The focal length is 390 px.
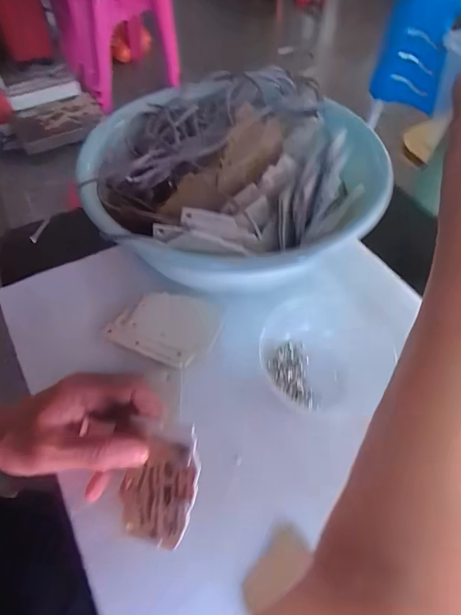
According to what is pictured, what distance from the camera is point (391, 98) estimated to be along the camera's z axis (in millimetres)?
1058

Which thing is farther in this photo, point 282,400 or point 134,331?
point 134,331

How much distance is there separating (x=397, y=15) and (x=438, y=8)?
0.083 meters

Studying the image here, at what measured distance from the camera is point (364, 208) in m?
0.339

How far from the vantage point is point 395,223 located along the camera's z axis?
0.530 meters

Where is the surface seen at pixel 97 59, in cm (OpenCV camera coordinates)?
(-79.9, -149.5, 233.8)

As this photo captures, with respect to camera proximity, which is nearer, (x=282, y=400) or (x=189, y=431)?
(x=189, y=431)

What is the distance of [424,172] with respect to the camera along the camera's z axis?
679 millimetres

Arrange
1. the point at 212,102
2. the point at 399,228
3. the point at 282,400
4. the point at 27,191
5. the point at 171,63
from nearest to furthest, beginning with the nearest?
the point at 282,400
the point at 212,102
the point at 399,228
the point at 27,191
the point at 171,63

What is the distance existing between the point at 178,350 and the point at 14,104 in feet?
7.066

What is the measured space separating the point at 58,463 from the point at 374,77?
1.192 metres

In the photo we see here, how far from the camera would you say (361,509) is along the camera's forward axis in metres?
0.157

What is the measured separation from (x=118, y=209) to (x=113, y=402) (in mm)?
170

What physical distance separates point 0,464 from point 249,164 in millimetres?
323

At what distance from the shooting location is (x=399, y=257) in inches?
22.02

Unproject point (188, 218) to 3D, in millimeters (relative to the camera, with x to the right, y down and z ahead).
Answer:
(-34, -72, 314)

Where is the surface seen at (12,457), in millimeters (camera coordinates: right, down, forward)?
(-146, 101, 260)

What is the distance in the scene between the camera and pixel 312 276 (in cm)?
36.8

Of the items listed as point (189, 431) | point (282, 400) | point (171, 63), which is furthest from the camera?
point (171, 63)

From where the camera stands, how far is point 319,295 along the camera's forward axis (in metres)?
0.365

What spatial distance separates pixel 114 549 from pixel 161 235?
9.17 inches

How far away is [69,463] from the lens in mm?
253

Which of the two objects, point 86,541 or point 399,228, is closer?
point 86,541
